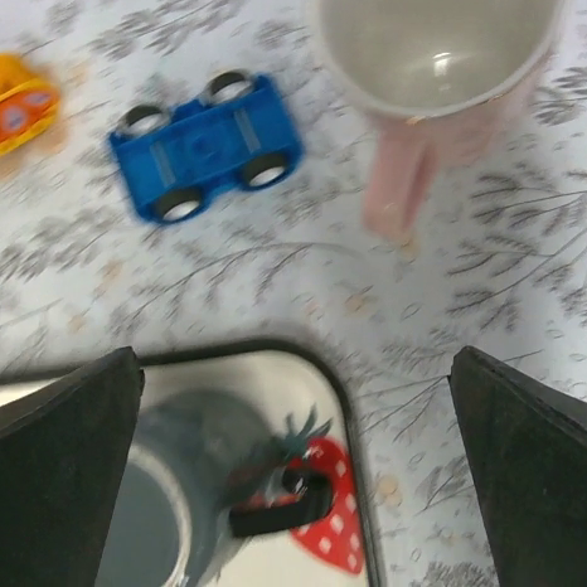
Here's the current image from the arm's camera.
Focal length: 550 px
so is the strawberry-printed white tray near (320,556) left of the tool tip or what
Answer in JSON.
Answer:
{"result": false}
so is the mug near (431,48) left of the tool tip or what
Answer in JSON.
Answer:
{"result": false}
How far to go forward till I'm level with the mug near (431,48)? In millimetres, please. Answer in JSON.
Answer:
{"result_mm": 195}
